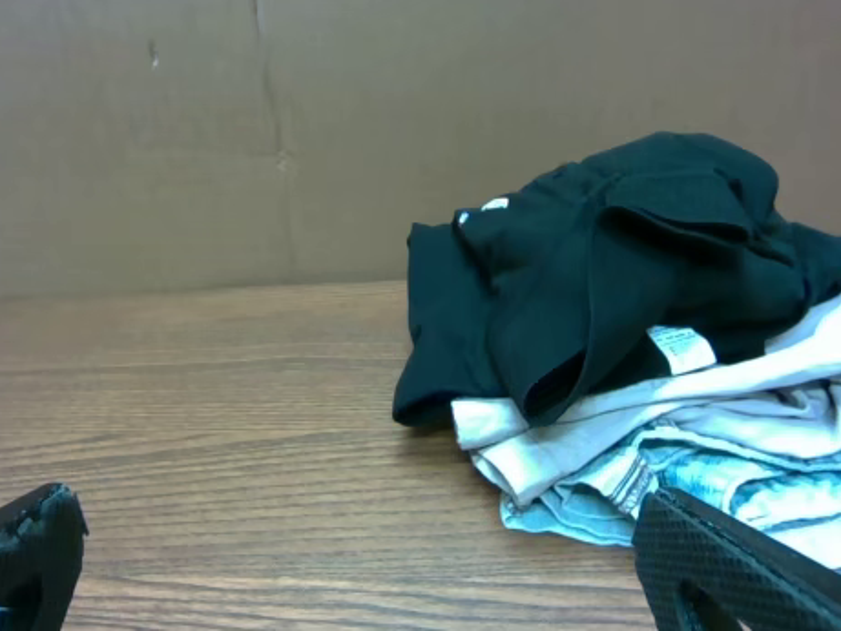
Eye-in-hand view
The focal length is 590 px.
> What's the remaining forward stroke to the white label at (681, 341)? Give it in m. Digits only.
0.208
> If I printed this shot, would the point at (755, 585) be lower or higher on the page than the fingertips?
Lower
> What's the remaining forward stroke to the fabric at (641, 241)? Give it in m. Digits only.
0.211
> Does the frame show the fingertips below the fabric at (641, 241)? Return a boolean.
True
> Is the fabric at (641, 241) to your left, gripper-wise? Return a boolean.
False
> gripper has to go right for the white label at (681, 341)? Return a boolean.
True
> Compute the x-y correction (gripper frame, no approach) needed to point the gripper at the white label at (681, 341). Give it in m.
0.172 to the right; 0.081 down
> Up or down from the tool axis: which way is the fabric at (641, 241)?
down
